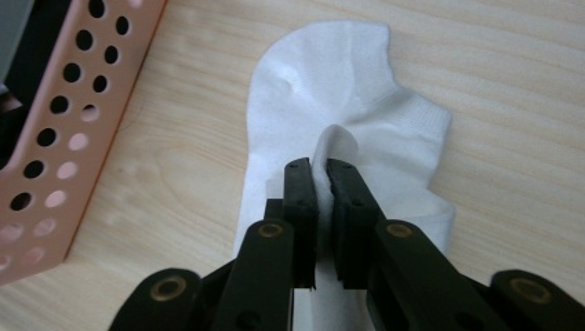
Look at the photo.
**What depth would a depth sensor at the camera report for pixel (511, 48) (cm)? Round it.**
~13cm.

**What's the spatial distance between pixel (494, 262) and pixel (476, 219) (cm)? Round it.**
~2cm.

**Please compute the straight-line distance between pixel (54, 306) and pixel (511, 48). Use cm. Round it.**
~27cm.

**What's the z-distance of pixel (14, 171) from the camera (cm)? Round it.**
~12cm.

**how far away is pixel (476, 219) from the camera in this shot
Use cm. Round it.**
~13cm.

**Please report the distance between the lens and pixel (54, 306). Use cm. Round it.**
~17cm.

